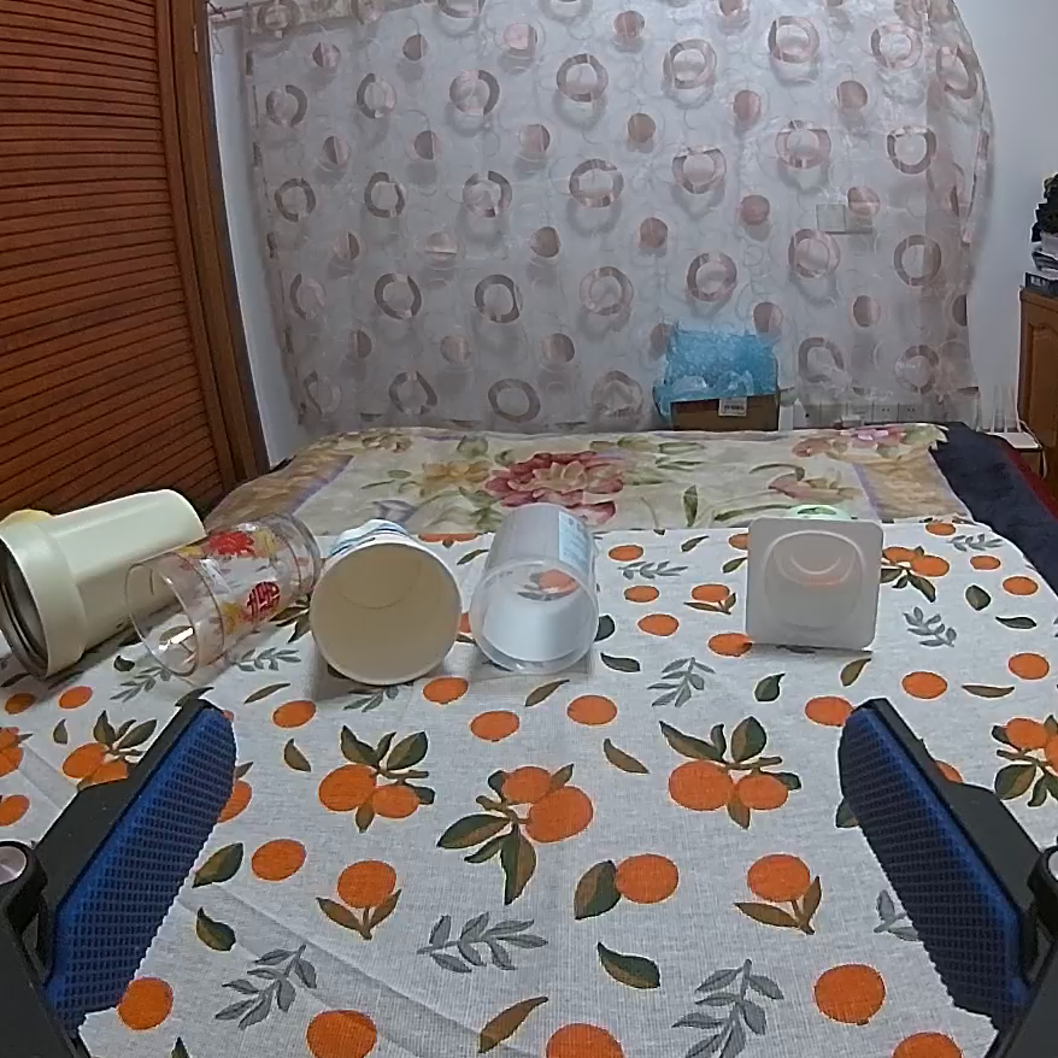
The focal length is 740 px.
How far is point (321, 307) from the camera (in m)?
2.338
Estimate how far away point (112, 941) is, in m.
0.066
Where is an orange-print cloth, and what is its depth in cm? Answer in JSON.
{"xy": [510, 964], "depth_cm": 19.2}
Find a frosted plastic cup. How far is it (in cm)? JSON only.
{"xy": [536, 605], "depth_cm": 33.8}
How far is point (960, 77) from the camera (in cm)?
166.9
